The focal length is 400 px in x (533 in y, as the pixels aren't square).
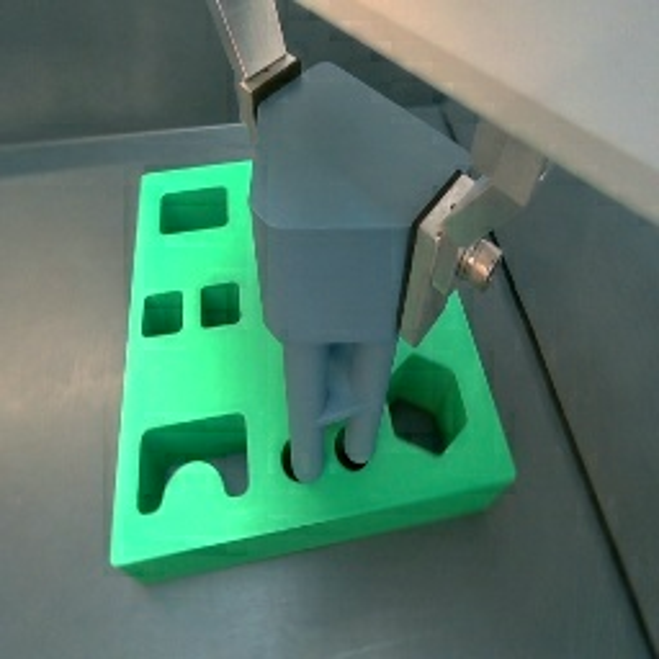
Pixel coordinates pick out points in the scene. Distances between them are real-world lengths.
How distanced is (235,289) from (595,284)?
0.27 m

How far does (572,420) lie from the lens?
11.88 inches

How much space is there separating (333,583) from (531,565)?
5.22 inches

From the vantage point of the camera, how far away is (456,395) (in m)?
0.27

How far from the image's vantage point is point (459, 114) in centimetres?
45.1

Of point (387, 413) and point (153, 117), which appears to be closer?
point (387, 413)

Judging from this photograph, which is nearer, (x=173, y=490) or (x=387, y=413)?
(x=173, y=490)

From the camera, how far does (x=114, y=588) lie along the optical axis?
0.818ft

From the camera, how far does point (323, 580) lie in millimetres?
256

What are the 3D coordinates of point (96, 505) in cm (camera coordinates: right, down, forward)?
(-15.3, 9.0, 26.9)

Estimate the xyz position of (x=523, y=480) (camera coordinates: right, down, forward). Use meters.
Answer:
(0.146, 0.082, 0.289)

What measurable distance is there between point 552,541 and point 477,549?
53 millimetres

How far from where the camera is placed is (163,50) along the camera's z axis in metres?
0.39

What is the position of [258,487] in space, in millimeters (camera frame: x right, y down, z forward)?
(-36, 68, 229)

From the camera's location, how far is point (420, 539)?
0.883ft

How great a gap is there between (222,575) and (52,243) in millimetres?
276

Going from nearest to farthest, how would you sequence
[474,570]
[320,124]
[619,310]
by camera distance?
1. [320,124]
2. [474,570]
3. [619,310]

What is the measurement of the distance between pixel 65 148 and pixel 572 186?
19.21 inches

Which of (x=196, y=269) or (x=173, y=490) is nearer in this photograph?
(x=173, y=490)

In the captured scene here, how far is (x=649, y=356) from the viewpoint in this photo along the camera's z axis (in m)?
0.27

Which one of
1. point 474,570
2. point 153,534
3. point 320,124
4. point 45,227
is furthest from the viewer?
point 45,227

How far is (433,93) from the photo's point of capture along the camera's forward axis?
1.532 feet

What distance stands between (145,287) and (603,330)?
1.098 ft
